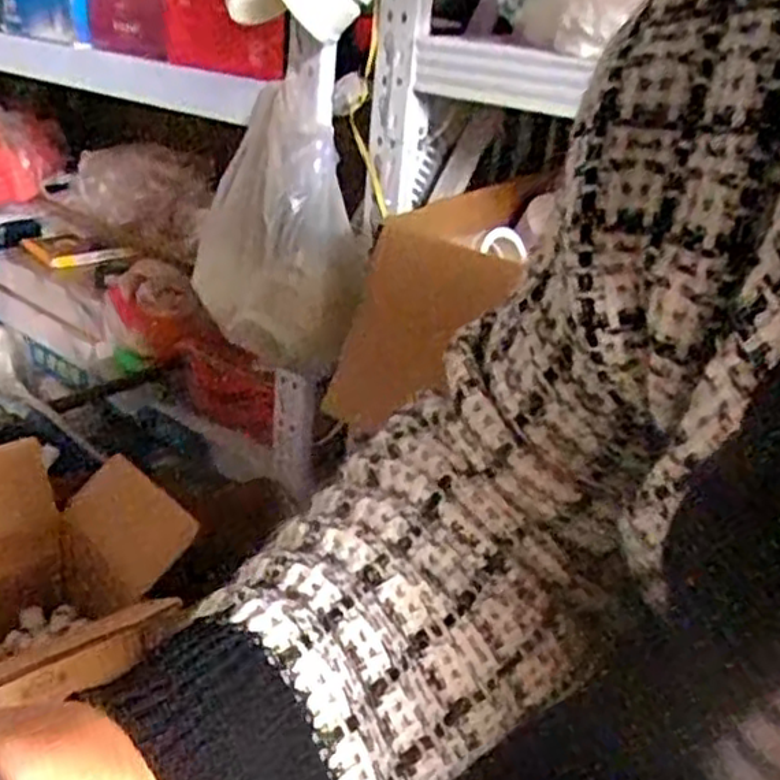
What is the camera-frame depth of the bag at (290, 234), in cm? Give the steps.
Edges: (334, 46), (246, 350)
Actual span across the view: about 35.0 cm
Span in pixels = sqrt((334 - 246)^2 + (350 - 46)^2) = 316 px
Focal length: about 860 px
Depth = focal length * actual span / span in pixels = 860 * 35.0 / 316 = 95.3 cm
